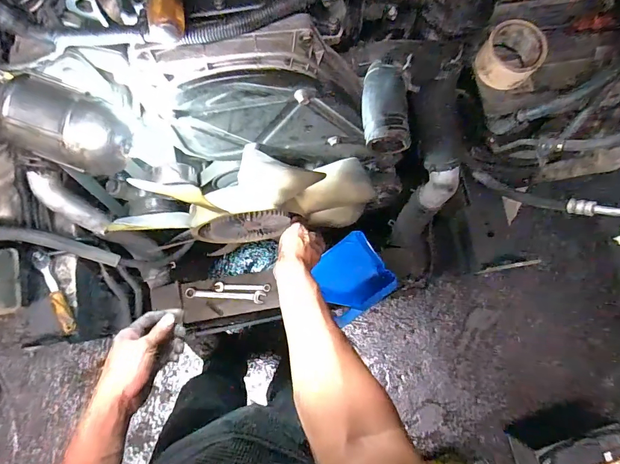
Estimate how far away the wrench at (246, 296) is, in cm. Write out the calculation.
Edge pixels: (185, 291), (264, 298)
Physical size across the view ~ 18.7 cm
Size in pixels = sqrt((264 - 185)**2 + (298 - 291)**2) = 79 px
Focal length ~ 370 px
Depth = focal length * physical size / size in pixels = 370 * 18.7 / 79 = 87.6 cm
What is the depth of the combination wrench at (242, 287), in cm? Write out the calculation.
Edge pixels: (213, 286), (270, 287)
Physical size across the view ~ 13.5 cm
Size in pixels = sqrt((270 - 213)**2 + (287 - 286)**2) = 57 px
Depth = focal length * physical size / size in pixels = 370 * 13.5 / 57 = 87.6 cm
